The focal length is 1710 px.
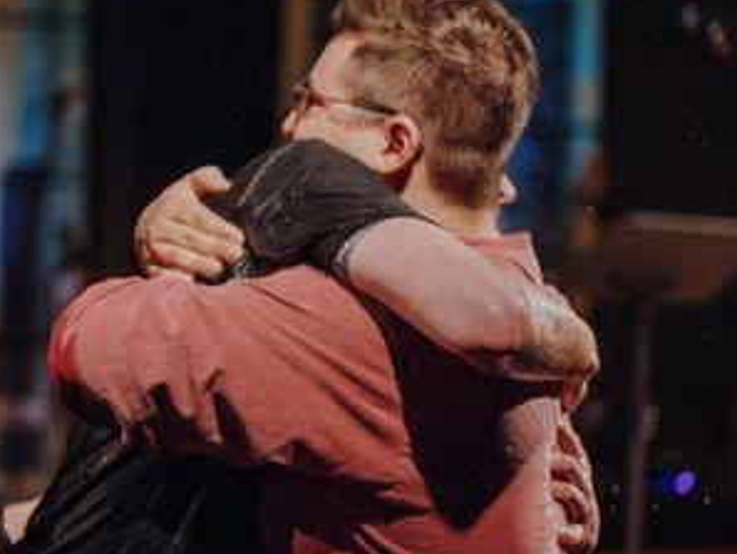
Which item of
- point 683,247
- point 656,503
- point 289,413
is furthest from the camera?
point 656,503

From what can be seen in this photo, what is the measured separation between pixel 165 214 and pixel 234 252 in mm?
100

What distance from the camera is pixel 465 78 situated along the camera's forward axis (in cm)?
179

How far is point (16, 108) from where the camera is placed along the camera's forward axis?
7.76m

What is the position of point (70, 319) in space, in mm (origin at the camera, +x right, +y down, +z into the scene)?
(-285, 41, 1630)

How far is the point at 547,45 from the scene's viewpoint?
702cm

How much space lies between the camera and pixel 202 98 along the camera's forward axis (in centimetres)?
653

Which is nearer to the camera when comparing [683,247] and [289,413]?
[289,413]

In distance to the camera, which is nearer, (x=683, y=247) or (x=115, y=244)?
(x=683, y=247)

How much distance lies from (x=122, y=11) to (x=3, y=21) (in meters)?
0.87

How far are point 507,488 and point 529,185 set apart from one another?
544 centimetres

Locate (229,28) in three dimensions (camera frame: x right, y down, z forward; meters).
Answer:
(-0.54, -0.96, 6.57)

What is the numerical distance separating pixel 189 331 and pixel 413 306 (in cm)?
21

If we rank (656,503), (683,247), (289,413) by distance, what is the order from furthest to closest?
(656,503)
(683,247)
(289,413)

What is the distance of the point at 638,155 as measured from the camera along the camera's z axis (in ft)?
23.0

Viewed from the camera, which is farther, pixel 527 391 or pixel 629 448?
pixel 629 448

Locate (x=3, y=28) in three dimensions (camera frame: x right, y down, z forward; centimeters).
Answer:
(-170, -116, 787)

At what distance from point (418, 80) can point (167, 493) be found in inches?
19.6

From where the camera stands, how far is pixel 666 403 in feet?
21.7

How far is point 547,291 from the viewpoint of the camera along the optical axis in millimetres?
1722

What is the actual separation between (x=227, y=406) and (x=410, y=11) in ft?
1.59

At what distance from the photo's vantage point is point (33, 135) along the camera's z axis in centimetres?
774

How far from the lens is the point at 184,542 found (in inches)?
67.9
